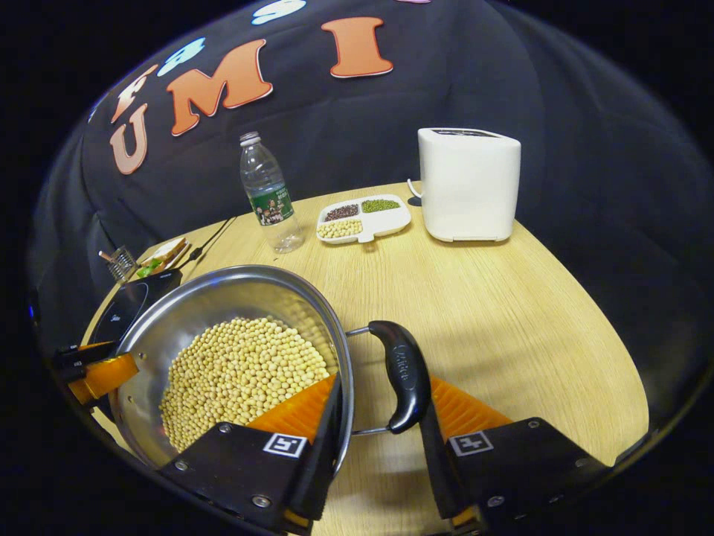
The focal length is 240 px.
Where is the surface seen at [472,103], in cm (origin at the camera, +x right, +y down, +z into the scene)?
(28.6, -49.1, 42.1)

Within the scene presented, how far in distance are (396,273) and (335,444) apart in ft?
0.723

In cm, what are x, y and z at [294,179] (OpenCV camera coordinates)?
(-17.8, -28.2, 61.2)

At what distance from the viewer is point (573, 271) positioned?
466 millimetres

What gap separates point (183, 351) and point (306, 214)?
0.376 metres

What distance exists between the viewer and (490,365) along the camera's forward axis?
15.5 cm

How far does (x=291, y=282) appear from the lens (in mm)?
187

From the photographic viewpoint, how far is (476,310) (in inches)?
8.06

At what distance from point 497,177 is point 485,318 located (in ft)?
0.570

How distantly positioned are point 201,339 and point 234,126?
61.0 centimetres

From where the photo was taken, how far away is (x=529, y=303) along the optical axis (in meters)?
0.192

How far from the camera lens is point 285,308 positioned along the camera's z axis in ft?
0.680

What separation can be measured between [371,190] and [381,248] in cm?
26.8

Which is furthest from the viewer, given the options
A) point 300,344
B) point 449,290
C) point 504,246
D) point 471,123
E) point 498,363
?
point 471,123

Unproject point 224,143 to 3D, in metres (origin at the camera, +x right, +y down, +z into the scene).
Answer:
(-0.380, -0.394, 0.502)

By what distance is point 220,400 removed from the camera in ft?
0.520

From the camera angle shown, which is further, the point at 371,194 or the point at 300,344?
the point at 371,194

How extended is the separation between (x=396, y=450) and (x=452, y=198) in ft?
0.927

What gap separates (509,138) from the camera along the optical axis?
197mm

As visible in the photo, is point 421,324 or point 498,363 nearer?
point 498,363

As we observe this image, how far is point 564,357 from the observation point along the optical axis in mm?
132

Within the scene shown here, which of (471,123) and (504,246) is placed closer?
(504,246)

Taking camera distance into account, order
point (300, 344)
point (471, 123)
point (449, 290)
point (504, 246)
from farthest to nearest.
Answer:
point (471, 123)
point (504, 246)
point (449, 290)
point (300, 344)
